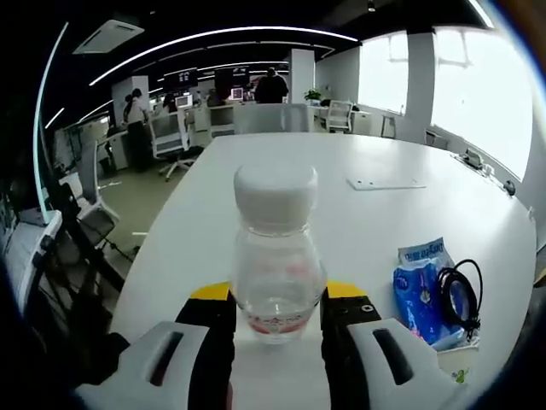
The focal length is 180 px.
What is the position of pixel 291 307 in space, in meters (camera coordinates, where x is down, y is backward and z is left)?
(0.052, -0.079, -0.006)

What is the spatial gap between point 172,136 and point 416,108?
146.27 inches

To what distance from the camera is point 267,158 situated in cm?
56.1

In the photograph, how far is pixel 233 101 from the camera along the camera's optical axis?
1.979 metres

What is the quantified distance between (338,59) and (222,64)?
11.744 ft

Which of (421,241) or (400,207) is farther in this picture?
(400,207)

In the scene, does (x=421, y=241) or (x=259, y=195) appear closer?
(x=259, y=195)

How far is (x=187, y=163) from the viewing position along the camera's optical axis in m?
2.417

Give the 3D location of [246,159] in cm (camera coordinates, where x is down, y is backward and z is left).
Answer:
(-14.2, -55.8, 10.0)

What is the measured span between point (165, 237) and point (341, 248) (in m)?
0.292

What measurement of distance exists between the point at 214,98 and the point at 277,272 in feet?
7.772

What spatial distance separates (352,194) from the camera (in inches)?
15.05

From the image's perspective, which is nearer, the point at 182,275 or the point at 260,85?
the point at 182,275

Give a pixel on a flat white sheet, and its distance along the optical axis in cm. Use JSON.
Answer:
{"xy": [381, 183], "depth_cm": 42.9}

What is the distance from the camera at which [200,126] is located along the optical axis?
430.8 centimetres

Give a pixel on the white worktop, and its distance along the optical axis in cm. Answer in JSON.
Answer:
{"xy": [340, 213], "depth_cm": 32.6}

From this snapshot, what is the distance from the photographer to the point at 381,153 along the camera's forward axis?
0.658 meters

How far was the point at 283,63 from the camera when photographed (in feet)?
15.119

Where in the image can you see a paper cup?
(455, 370)

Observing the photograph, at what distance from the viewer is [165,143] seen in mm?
1894
